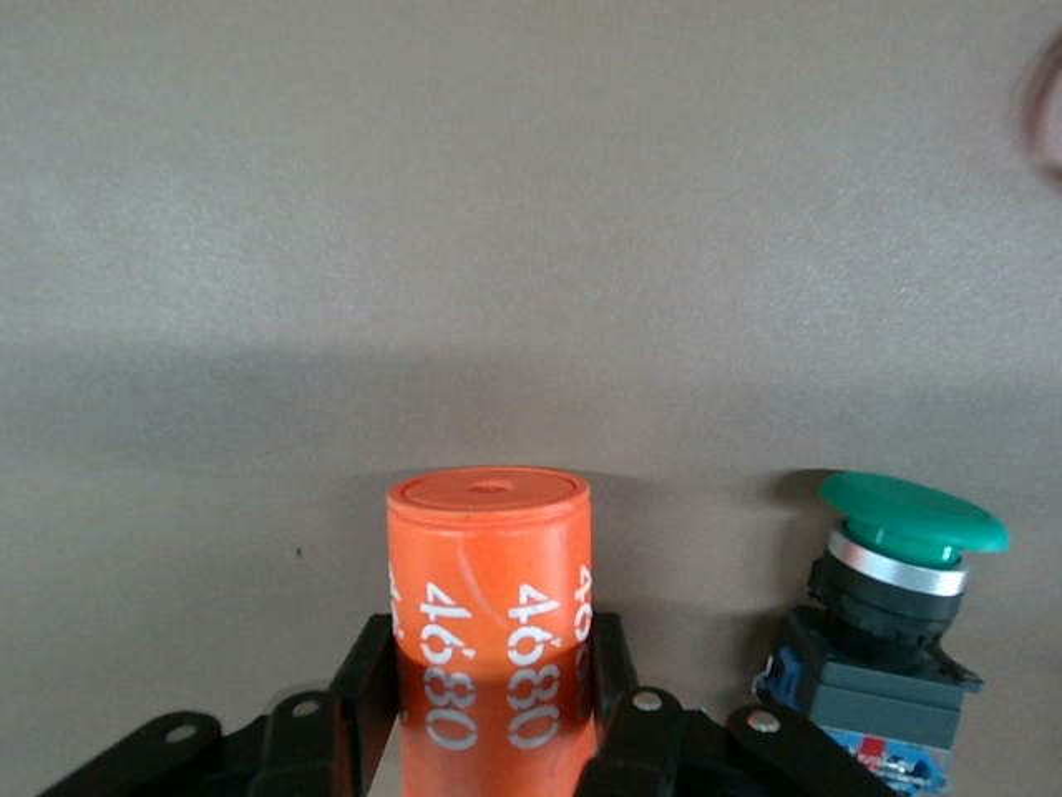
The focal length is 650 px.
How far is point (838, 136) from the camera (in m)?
0.155
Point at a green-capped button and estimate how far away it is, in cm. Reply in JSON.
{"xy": [916, 523], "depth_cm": 13.9}
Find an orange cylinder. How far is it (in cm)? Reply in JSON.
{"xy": [488, 543], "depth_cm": 12.6}
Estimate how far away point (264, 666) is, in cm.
17.7
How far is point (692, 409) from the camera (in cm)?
16.3
